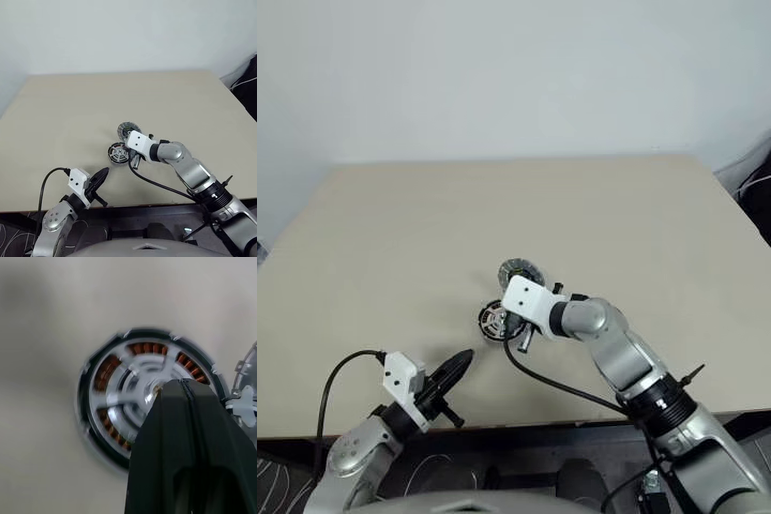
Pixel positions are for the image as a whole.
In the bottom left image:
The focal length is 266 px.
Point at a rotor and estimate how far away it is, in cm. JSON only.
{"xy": [132, 393], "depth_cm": 15.4}
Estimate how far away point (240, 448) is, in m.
0.06
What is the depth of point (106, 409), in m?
0.14
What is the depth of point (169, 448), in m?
0.06
